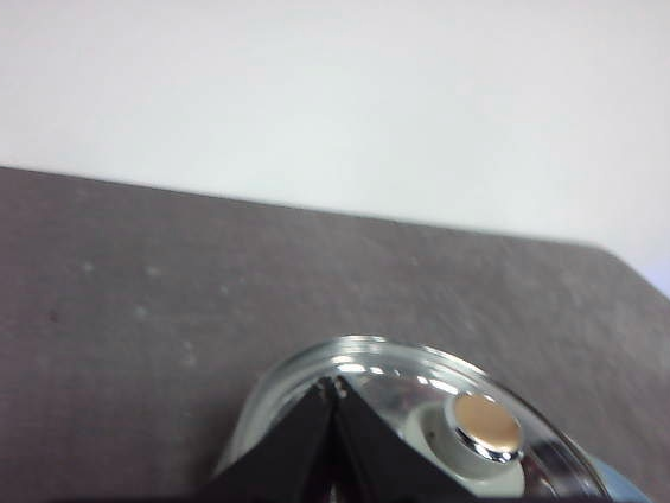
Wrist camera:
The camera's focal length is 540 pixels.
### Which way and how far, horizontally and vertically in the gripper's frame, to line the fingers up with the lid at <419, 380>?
It's 6.5 cm right and 13.5 cm down.

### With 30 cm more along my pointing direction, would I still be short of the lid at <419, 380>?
no

